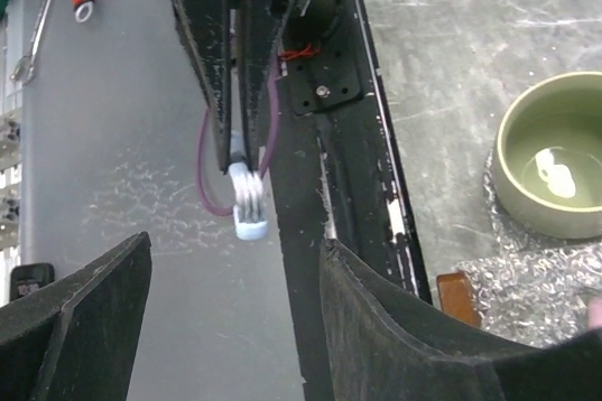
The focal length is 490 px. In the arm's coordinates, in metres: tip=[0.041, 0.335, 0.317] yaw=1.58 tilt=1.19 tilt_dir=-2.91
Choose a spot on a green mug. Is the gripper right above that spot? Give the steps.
Green mug: pixel (583, 150)
Spot straight below the gripper: (422, 289)
Error right in the image ≈ 0.127 m
Error up in the image ≈ 0.100 m
Image right, in the arm's axes = (cos(yaw), sin(yaw)) = (cos(1.58), sin(1.58)) = (-0.009, 1.000)
Image up, in the arm's axes = (-sin(yaw), cos(yaw)) = (-1.000, -0.009)
Move = error right * image right + error up * image up = 0.127 * (-0.009, 1.000) + 0.100 * (-1.000, -0.009) = (-0.101, 0.126) m
Goal = tip + move = (0.041, 0.335) + (-0.101, 0.126) = (-0.060, 0.461) m
Distance to move = sqrt((-0.101)^2 + 0.126^2) = 0.161 m
Lined up (within 0.02 m)? 0.161 >= 0.02, so no
